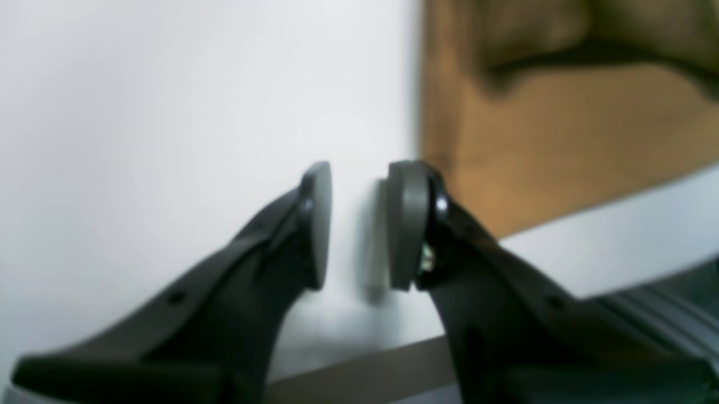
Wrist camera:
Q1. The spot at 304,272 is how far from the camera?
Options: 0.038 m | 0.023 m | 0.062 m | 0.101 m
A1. 0.101 m

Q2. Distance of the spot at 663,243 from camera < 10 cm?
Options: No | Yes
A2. No

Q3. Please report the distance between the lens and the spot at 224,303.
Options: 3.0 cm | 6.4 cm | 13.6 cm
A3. 6.4 cm

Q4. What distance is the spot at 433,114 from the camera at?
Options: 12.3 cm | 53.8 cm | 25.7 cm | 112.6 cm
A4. 12.3 cm

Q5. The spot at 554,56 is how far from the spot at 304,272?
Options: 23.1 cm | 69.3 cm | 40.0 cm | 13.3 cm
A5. 13.3 cm

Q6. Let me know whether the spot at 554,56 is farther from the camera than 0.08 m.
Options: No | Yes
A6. Yes

